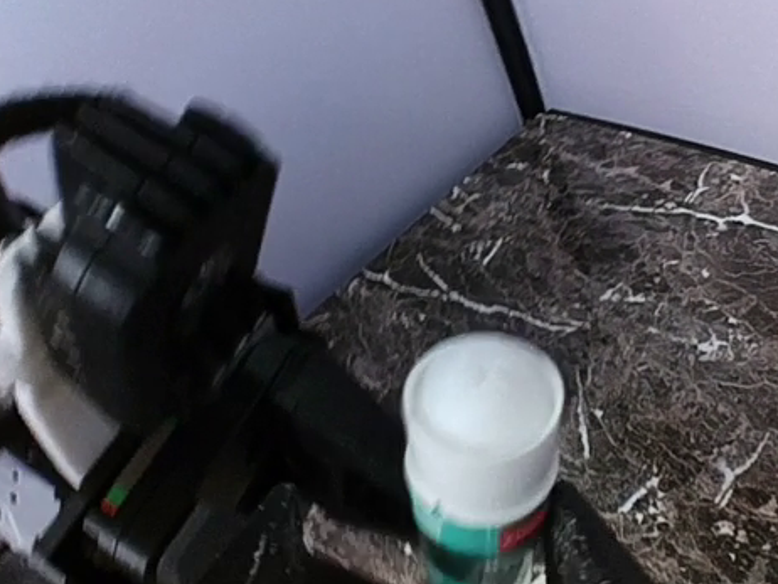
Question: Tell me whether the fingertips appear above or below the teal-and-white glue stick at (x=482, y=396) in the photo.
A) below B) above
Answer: A

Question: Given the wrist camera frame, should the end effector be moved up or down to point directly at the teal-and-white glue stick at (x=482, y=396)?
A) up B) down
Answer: A

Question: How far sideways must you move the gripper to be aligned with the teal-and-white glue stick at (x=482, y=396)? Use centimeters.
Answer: 0.8cm to the right.

